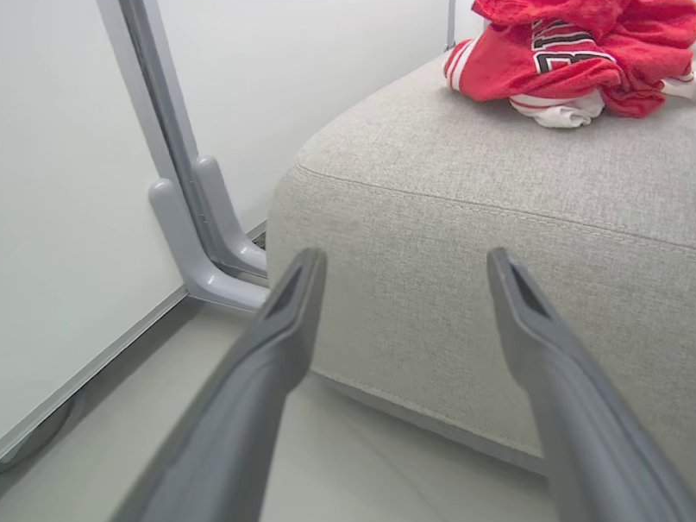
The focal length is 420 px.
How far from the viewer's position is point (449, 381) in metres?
0.356

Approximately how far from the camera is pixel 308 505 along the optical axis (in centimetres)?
47.6

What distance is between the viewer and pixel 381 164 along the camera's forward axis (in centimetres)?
33.9

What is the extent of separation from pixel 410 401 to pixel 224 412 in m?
0.361

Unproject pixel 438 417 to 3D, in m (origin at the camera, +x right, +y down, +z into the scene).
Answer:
(0.085, 0.146, 0.397)

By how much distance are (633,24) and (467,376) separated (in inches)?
12.05

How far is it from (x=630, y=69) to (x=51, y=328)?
2.061 feet

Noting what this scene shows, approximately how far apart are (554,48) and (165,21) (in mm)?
473

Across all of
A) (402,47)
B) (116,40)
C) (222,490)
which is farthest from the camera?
(402,47)

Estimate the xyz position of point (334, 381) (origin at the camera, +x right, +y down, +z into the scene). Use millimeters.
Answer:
(-13, 129, 470)

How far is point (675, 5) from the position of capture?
264mm

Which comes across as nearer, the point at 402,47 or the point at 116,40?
the point at 116,40

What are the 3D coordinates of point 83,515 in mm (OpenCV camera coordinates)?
(-281, 272, 501)

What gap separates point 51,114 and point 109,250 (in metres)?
0.167

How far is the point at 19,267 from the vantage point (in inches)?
18.62

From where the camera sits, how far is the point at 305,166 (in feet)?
1.247

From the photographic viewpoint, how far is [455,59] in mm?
367

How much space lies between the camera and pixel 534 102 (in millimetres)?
311

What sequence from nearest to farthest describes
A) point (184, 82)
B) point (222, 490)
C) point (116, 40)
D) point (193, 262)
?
point (222, 490) → point (116, 40) → point (184, 82) → point (193, 262)

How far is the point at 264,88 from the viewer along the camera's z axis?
700 mm

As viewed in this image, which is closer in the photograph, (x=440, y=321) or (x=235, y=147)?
(x=440, y=321)

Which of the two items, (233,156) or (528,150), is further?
(233,156)

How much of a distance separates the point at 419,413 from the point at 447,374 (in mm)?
88
